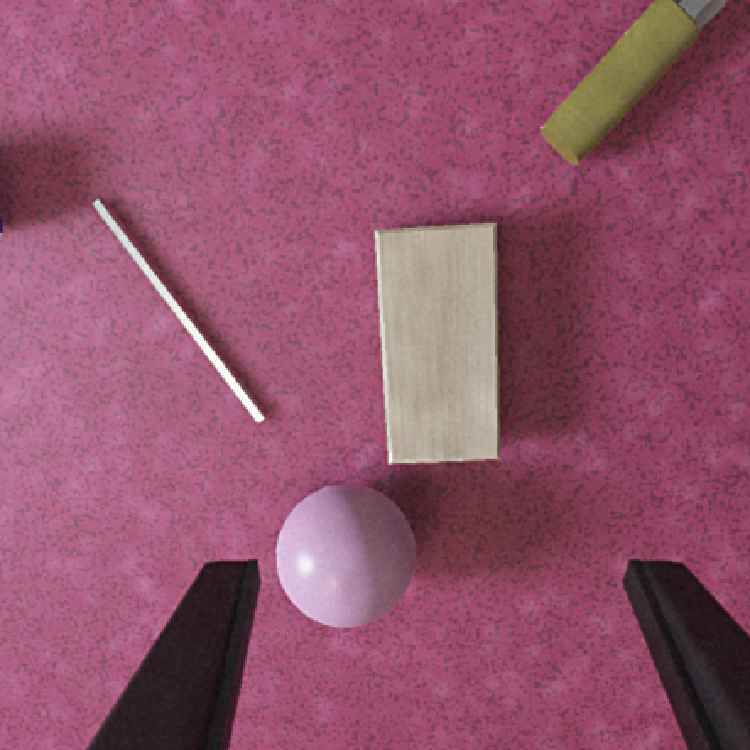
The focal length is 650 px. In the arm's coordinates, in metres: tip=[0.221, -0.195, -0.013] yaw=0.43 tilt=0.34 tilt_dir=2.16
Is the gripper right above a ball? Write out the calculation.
Ball: pixel (347, 554)
Spot straight below the gripper: (432, 435)
Error right in the image ~ -0.022 m
Error up in the image ~ -0.026 m
Image right, in the arm's axes = (cos(yaw), sin(yaw)) = (cos(0.43), sin(0.43)) = (0.909, 0.417)
Image up, in the arm's axes = (-sin(yaw), cos(yaw)) = (-0.417, 0.909)
Move = error right * image right + error up * image up = -0.022 * (0.909, 0.417) + (-0.026) * (-0.417, 0.909) = (-0.009, -0.033) m
New position = tip + move = (0.221, -0.195) + (-0.009, -0.033) = (0.212, -0.228) m
Length of the move = sqrt((-0.009)**2 + (-0.033)**2) = 0.034 m
Lined up (within 0.02 m)? 0.034 >= 0.02, so no
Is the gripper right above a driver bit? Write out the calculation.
Driver bit: pixel (178, 308)
Spot straight below the gripper: (432, 435)
Error right in the image ~ -0.074 m
Error up in the image ~ 0.033 m
Image right, in the arm's axes = (cos(yaw), sin(yaw)) = (cos(0.43), sin(0.43)) = (0.909, 0.417)
Image up, in the arm's axes = (-sin(yaw), cos(yaw)) = (-0.417, 0.909)
Move = error right * image right + error up * image up = -0.074 * (0.909, 0.417) + 0.033 * (-0.417, 0.909) = (-0.081, -0.001) m
New position = tip + move = (0.221, -0.195) + (-0.081, -0.001) = (0.140, -0.196) m
Length of the move = sqrt((-0.081)**2 + (-0.001)**2) = 0.081 m
Lined up (within 0.02 m)? 0.081 >= 0.02, so no
